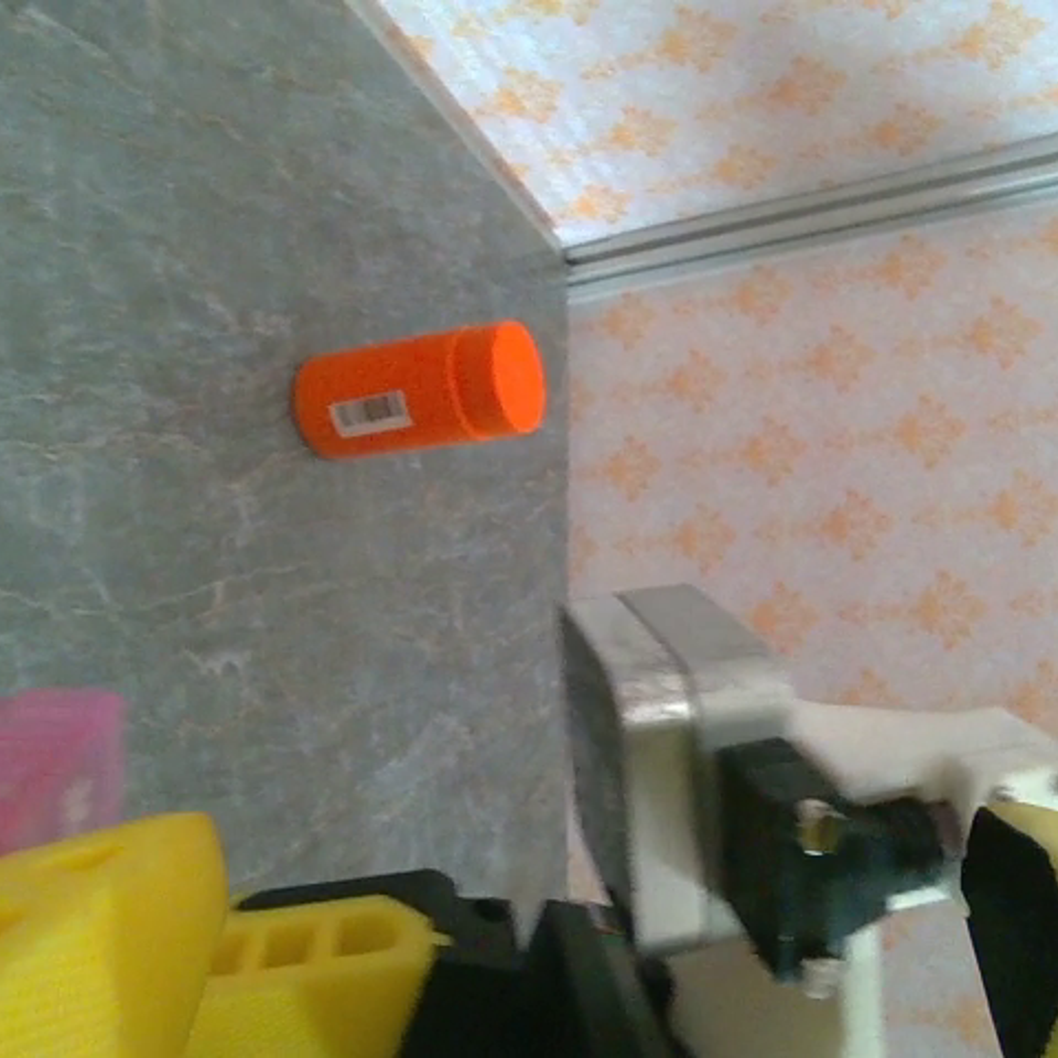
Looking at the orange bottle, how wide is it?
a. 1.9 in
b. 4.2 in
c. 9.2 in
a
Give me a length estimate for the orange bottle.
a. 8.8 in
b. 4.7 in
b
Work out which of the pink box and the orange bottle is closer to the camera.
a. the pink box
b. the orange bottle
a
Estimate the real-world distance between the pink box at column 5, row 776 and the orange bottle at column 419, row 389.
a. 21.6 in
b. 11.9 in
b
